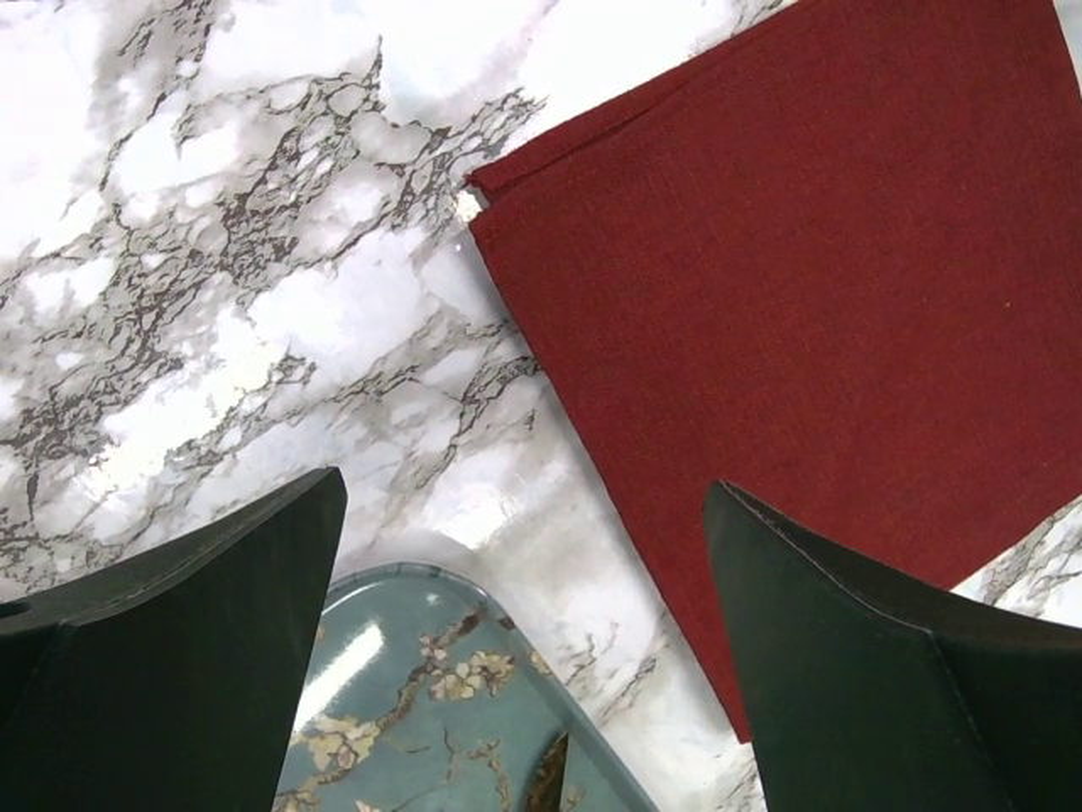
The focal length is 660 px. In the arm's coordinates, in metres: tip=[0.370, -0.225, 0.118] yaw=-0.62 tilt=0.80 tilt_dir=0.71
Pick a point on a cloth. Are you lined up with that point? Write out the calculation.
Cloth: at (812, 288)
Where the gripper would land, going straight down: (465, 438)
Gap right in the picture ≈ 0.139 m
Gap up in the picture ≈ 0.056 m
Picture right, in the arm's axes = (cos(yaw), sin(yaw)) = (cos(-0.62), sin(-0.62)) = (0.814, -0.581)
Picture up, in the arm's axes = (-sin(yaw), cos(yaw)) = (0.581, 0.814)
Move = gap right × picture right + gap up × picture up = 0.139 × (0.814, -0.581) + 0.056 × (0.581, 0.814) = (0.146, -0.035) m
Target = tip + move = (0.370, -0.225) + (0.146, -0.035) = (0.516, -0.260) m
Length of the move = √(0.146² + (-0.035)²) = 0.150 m
Lined up (within 0.02 m)? 0.150 ≥ 0.02, so no
